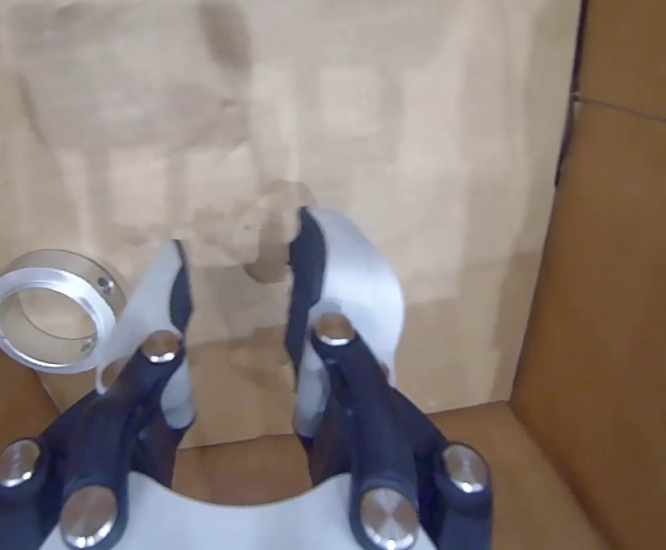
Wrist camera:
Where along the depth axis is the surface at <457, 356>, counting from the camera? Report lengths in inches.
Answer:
7.6
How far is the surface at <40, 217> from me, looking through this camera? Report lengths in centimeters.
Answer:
11.8
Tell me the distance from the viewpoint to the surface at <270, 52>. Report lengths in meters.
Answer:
0.108
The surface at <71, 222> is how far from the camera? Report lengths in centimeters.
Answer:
12.1
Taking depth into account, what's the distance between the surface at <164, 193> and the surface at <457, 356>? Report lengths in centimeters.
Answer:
14.5
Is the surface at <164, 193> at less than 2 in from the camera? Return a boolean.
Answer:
False
